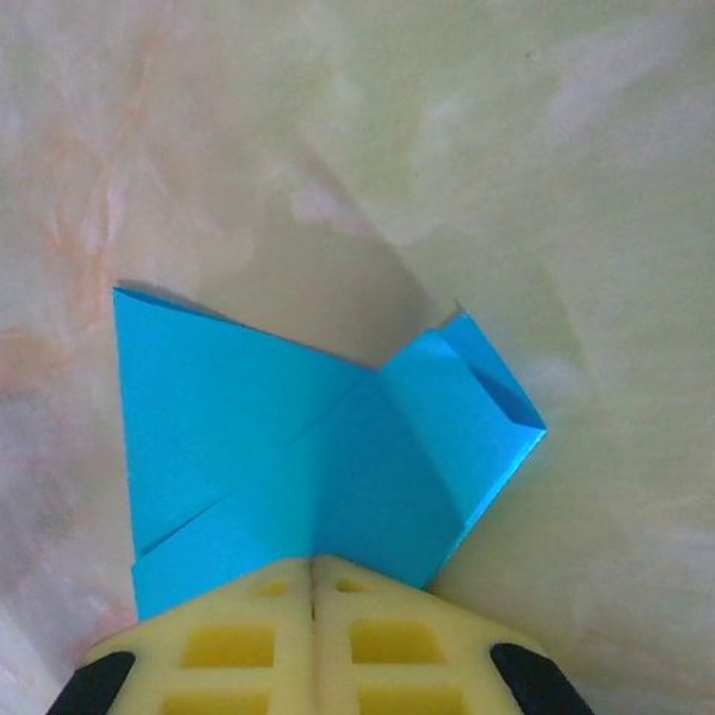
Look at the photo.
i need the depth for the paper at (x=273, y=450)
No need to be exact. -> The distance between the camera and the paper at (x=273, y=450) comes out to 9 cm.
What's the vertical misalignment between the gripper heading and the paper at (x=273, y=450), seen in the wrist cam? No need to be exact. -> The gripper's vertical error to the paper at (x=273, y=450), expressed in its own frame, is 2 cm up.
